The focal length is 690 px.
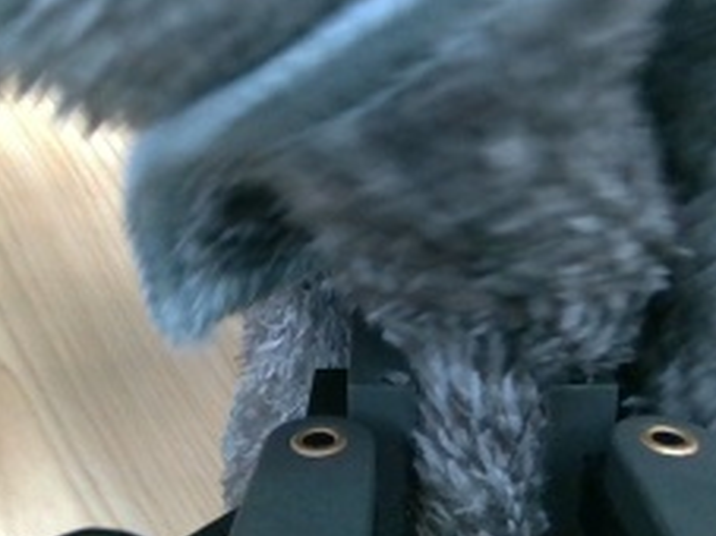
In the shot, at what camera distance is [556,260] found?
0.07m

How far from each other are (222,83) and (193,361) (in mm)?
130

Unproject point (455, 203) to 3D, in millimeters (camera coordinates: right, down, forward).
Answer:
(10, -7, 70)

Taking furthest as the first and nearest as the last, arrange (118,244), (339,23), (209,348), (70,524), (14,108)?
1. (14,108)
2. (118,244)
3. (209,348)
4. (70,524)
5. (339,23)

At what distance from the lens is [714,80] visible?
6.7 centimetres

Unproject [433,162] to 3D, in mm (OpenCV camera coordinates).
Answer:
(8, -10, 68)

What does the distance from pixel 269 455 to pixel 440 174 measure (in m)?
0.03

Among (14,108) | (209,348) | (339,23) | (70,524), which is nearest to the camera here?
(339,23)

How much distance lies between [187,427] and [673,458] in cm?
13.2

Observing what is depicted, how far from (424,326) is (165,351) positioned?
0.413 ft

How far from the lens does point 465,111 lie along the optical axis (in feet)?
0.21

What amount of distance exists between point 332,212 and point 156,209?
0.059ft

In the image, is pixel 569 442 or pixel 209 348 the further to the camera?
pixel 209 348

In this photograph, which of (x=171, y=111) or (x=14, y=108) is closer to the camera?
(x=171, y=111)

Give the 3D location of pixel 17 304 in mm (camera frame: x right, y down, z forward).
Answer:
(-98, 11, 203)

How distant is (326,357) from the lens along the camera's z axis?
3.77 inches

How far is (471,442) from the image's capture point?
0.243ft

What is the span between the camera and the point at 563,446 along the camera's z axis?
2.95 inches

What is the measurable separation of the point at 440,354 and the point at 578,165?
2.5 centimetres

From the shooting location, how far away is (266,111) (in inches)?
2.59

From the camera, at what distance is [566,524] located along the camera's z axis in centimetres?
7.5

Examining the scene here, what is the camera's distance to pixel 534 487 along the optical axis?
2.92 inches
